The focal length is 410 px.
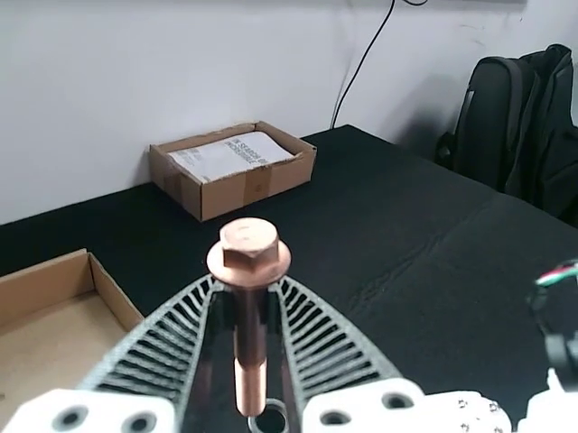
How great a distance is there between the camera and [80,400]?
7.5 centimetres

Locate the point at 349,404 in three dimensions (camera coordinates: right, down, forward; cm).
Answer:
(1.2, 3.5, 7.4)

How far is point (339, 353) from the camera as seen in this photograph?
0.298 ft

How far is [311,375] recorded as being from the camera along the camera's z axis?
8.6 cm

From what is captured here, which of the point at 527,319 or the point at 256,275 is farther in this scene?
the point at 527,319

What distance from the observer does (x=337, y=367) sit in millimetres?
87

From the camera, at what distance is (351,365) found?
0.09 meters

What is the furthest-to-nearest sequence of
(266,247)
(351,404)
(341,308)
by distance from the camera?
(341,308) → (266,247) → (351,404)

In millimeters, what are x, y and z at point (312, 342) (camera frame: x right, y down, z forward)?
(7, 31, 94)

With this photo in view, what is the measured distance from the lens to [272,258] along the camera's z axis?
118 mm

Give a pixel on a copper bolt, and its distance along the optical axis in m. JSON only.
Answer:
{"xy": [247, 257], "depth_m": 0.114}

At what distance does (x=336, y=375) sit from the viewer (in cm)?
8.5

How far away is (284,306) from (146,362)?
3.6cm

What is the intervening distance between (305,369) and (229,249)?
0.04 m

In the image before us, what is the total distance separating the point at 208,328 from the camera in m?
0.10

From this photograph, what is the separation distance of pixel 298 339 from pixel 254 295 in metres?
0.03

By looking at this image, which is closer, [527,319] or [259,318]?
[259,318]

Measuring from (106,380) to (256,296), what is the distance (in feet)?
0.15
